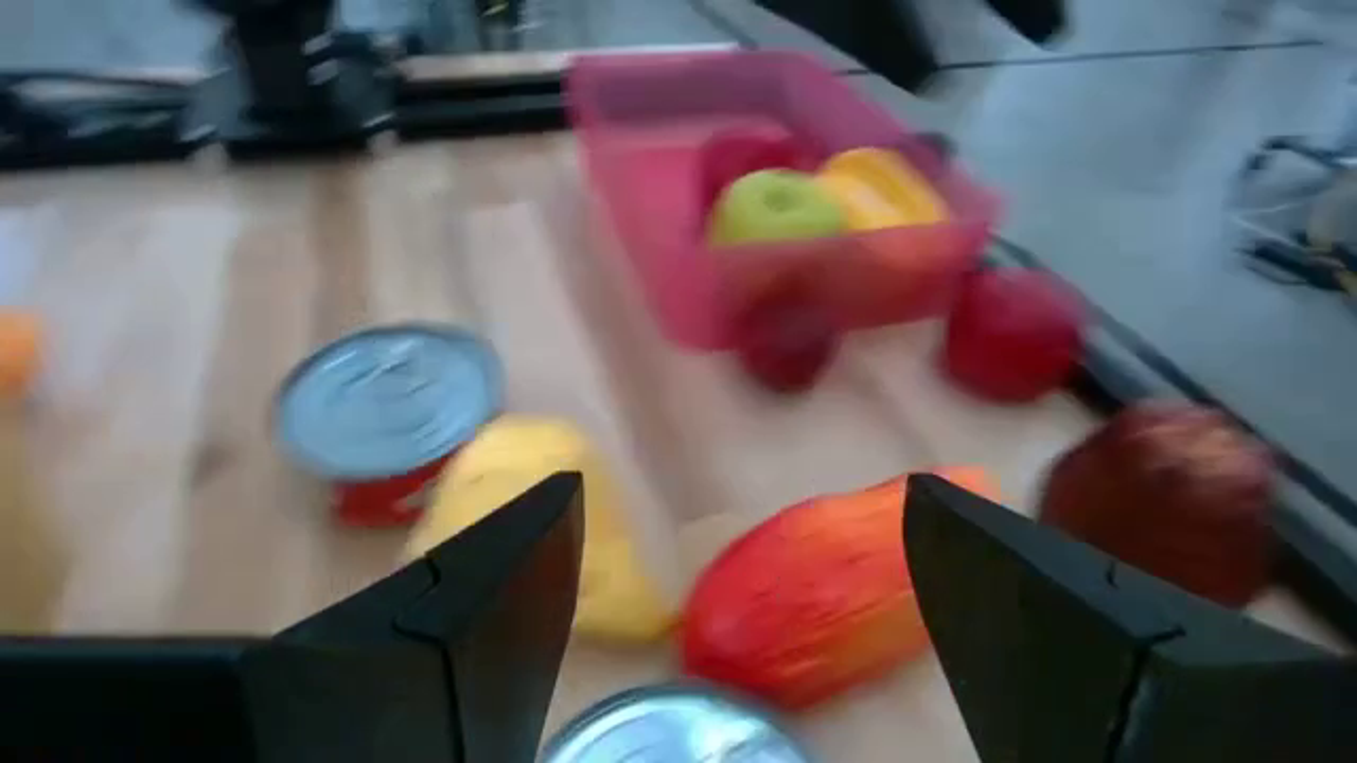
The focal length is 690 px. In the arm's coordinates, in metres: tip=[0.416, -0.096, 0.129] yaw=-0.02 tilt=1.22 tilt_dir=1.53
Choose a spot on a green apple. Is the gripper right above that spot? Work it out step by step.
Green apple: pixel (779, 204)
Where the gripper would land: below the picture
Gap right in the picture ≈ 0.042 m
Gap up in the picture ≈ 0.248 m
Picture right, in the arm's axes = (cos(yaw), sin(yaw)) = (cos(-0.02), sin(-0.02)) = (1.000, -0.020)
Picture up, in the arm's axes = (-sin(yaw), cos(yaw)) = (0.020, 1.000)
Move = gap right * picture right + gap up * picture up = 0.042 * (1.000, -0.020) + 0.248 * (0.020, 1.000) = (0.047, 0.247) m
New position = tip + move = (0.416, -0.096) + (0.047, 0.247) = (0.463, 0.151) m
Length of the move = sqrt(0.047^2 + 0.247^2) = 0.251 m
Lined up (within 0.02 m)? 0.251 >= 0.02, so no
